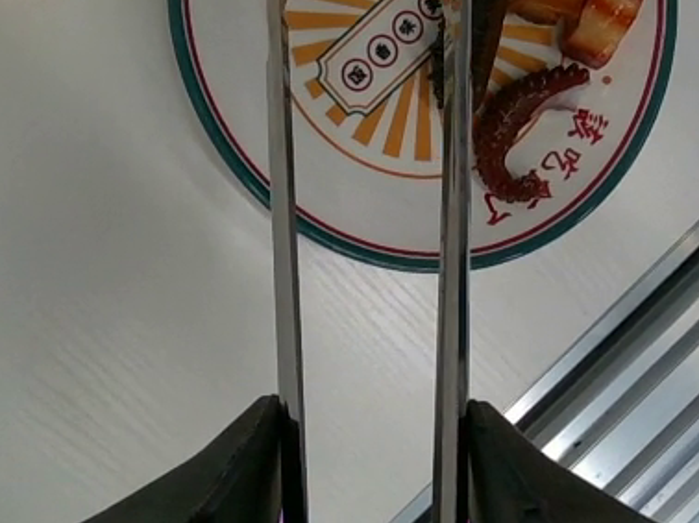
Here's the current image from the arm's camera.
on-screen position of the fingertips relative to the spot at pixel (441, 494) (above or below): above
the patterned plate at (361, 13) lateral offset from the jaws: left by 0.010 metres
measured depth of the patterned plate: 0.281 metres
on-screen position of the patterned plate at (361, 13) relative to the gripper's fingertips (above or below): above
